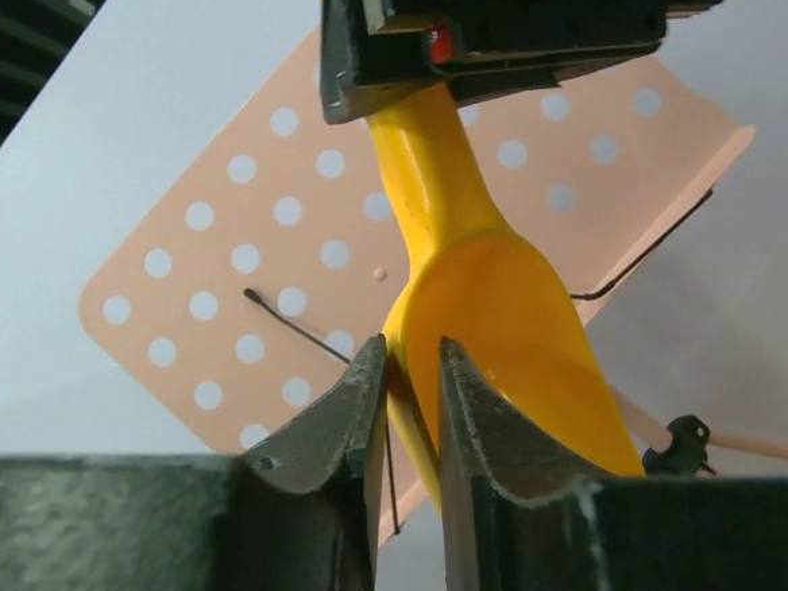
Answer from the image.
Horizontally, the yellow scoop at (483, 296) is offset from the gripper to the right.
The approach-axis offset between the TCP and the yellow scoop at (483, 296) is 19 mm.
